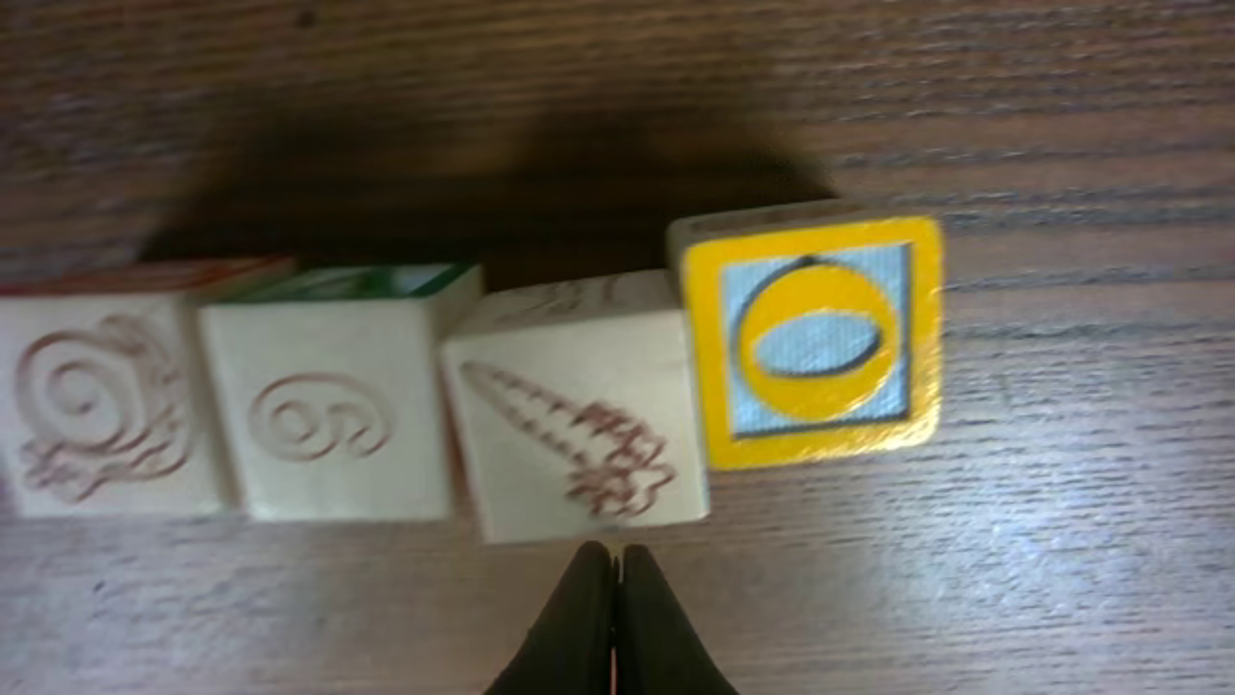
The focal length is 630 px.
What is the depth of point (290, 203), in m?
0.10
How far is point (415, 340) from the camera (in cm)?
7.6
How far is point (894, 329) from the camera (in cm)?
8.0
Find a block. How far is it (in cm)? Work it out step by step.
Pixel: (564, 356)
Opposite edges: (458, 426), (689, 393)
Apparent span = √((689 − 458)² + (426 − 393)²) = 233 px
True span ≈ 2.9 cm
Depth = focal length × true span ÷ apparent span = 630 × 2.9 ÷ 233 = 7.8 cm
